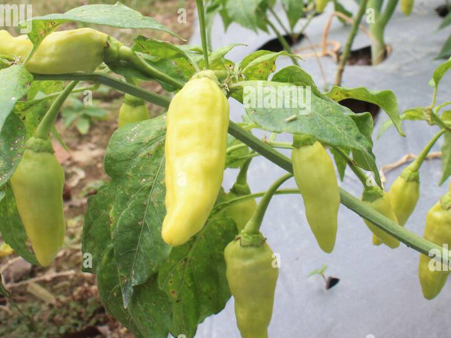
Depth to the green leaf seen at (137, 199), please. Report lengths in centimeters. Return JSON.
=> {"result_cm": 38.8}
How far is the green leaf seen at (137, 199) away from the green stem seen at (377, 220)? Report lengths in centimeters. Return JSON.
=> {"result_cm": 11.7}
